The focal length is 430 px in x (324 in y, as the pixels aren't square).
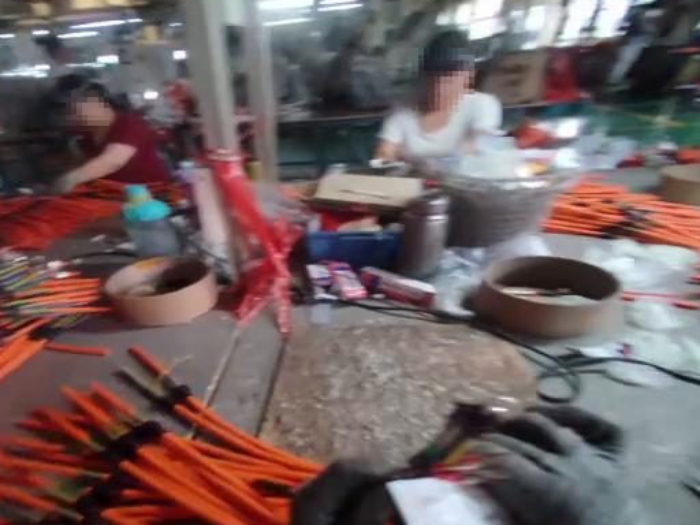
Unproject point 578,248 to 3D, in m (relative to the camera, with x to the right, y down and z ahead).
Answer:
(0.498, -0.032, 1.055)

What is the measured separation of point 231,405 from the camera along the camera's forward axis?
22.60 inches

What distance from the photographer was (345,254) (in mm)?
943

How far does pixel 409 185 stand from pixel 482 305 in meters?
0.530

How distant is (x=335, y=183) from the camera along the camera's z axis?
3.941 feet

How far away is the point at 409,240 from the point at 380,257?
0.364 feet

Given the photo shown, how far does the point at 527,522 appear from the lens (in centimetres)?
17.8

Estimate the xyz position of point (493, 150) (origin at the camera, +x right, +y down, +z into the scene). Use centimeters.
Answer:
(26.8, -27.6, 94.4)

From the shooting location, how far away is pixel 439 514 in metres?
0.169

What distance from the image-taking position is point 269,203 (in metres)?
1.100

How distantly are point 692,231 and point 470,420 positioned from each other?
3.930 feet

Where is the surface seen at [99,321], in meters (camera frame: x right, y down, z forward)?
(-0.516, 0.155, 0.808)

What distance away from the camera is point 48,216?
1387mm

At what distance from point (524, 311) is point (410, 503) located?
656 mm

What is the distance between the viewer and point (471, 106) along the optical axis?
155.4 cm

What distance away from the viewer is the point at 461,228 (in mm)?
908
